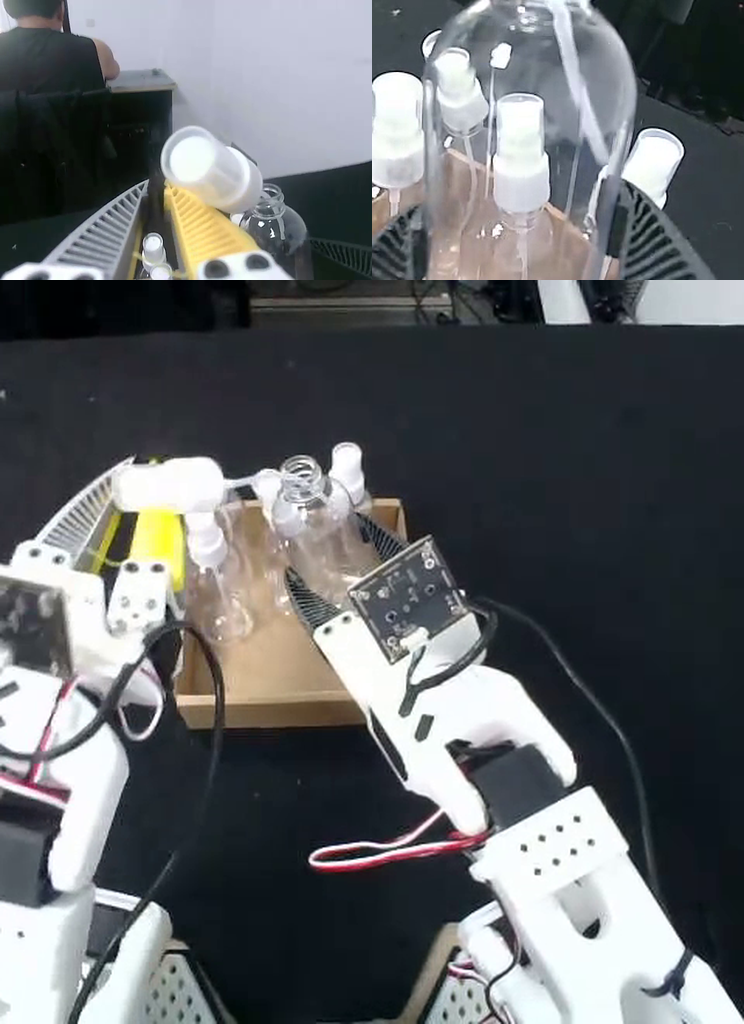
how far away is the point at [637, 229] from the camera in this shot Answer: about 0.110 metres
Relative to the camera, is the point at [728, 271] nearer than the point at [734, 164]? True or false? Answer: true
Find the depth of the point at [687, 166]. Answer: about 0.373 metres
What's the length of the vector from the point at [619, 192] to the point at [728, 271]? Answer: about 0.229 metres
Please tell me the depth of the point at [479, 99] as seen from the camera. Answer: about 0.105 metres
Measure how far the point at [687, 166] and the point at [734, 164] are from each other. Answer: about 0.037 metres
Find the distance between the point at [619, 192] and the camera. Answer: about 0.119 metres
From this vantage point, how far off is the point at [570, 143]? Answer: about 0.107 metres
